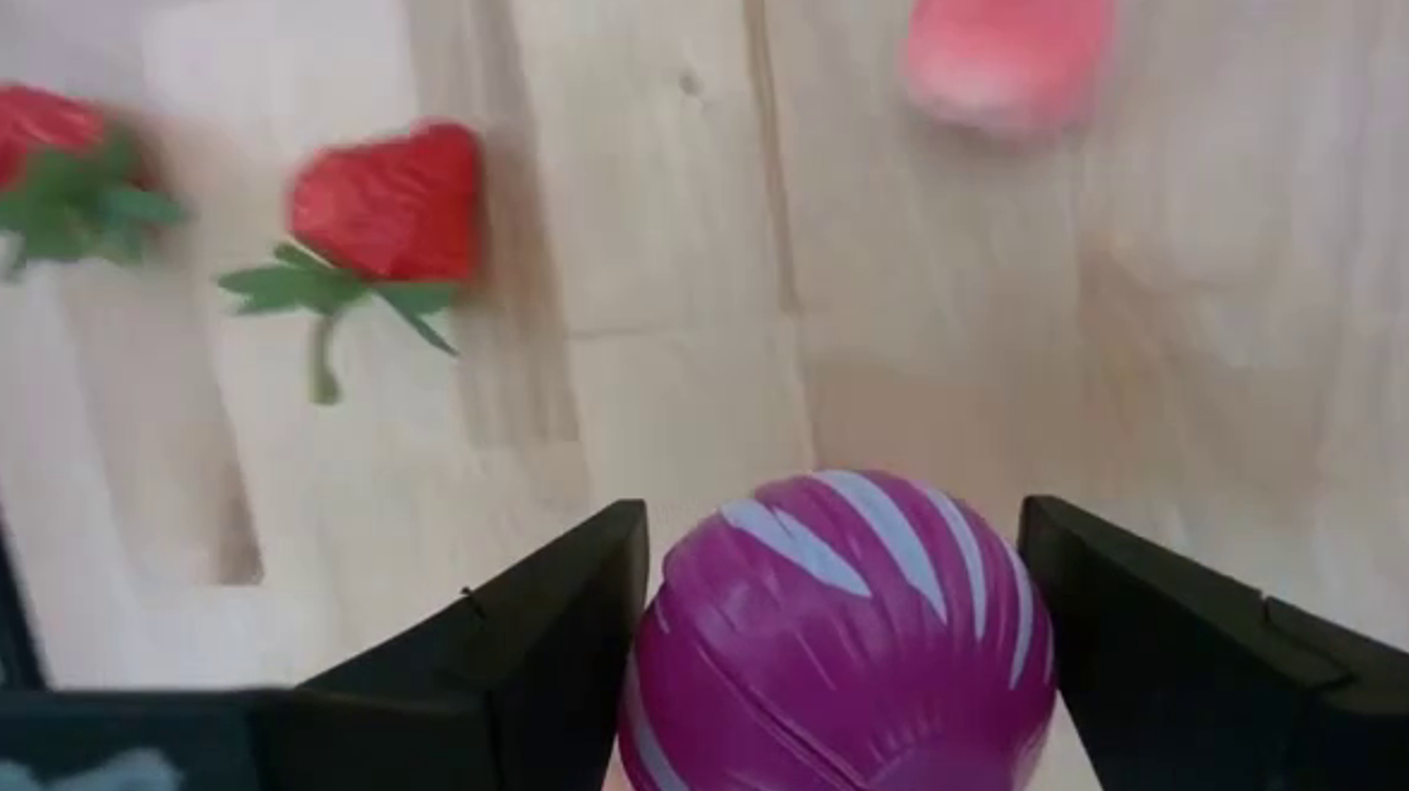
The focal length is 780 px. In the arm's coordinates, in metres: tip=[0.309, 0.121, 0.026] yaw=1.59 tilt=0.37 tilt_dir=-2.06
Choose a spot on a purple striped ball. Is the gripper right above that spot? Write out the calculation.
Purple striped ball: pixel (837, 696)
Spot straight below the gripper: (832, 529)
Error right in the picture ≈ 0.009 m
Error up in the picture ≈ -0.003 m
Picture right, in the arm's axes = (cos(yaw), sin(yaw)) = (cos(1.59), sin(1.59)) = (-0.019, 1.000)
Picture up, in the arm's axes = (-sin(yaw), cos(yaw)) = (-1.000, -0.019)
Move = error right × picture right + error up × picture up = 0.009 × (-0.019, 1.000) + (-0.003) × (-1.000, -0.019) = (0.003, 0.009) m
New position = tip + move = (0.309, 0.121) + (0.003, 0.009) = (0.312, 0.130) m
Length of the move = √(0.003² + 0.009²) = 0.009 m
Lined up (within 0.02 m)? 0.009 < 0.02, so yes
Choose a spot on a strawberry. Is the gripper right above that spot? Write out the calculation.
Strawberry: pixel (384, 192)
Spot straight below the gripper: (832, 529)
Error right in the picture ≈ -0.081 m
Error up in the picture ≈ 0.049 m
Picture right, in the arm's axes = (cos(yaw), sin(yaw)) = (cos(1.59), sin(1.59)) = (-0.019, 1.000)
Picture up, in the arm's axes = (-sin(yaw), cos(yaw)) = (-1.000, -0.019)
Move = error right × picture right + error up × picture up = -0.081 × (-0.019, 1.000) + 0.049 × (-1.000, -0.019) = (-0.047, -0.082) m
New position = tip + move = (0.309, 0.121) + (-0.047, -0.082) = (0.262, 0.039) m
Length of the move = √((-0.047)² + (-0.082)²) = 0.095 m
Lined up (within 0.02 m)? 0.095 ≥ 0.02, so no
